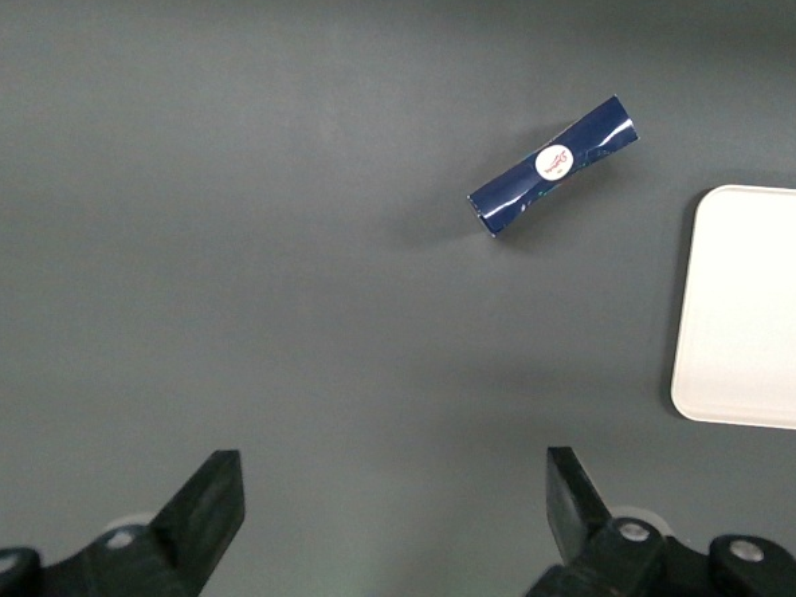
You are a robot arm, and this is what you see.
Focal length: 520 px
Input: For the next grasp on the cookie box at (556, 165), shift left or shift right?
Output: right
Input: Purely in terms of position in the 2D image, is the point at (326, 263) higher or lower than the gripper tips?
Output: higher
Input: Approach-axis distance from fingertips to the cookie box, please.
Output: about 33.7cm
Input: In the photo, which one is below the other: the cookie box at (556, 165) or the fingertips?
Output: the fingertips
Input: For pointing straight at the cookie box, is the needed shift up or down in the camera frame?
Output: up
